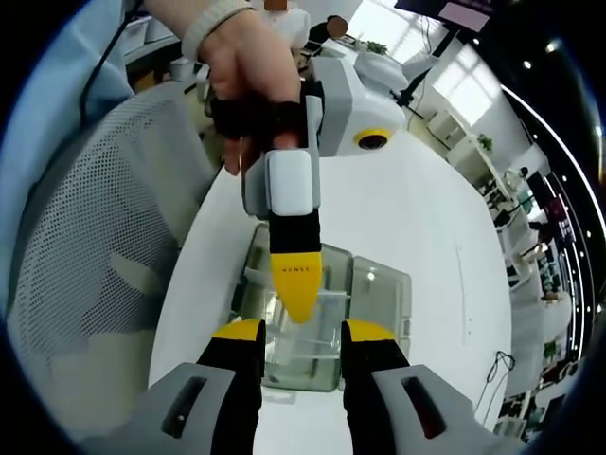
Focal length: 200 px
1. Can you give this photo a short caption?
A yellow-tipped handheld gripper reaches over a clear plastic container on a white table.
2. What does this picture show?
A fisheye view of a white table where a person's hand holds a gripper device with a yellow tip above an open translucent container, with a mesh chair on the left and a bright, busy room behind.
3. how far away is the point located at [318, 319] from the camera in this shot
It's roughly 226 millimetres from the lens.
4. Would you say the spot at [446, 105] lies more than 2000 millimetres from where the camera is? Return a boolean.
true
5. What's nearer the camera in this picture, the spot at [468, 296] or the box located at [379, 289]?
The closer one is the box located at [379, 289].
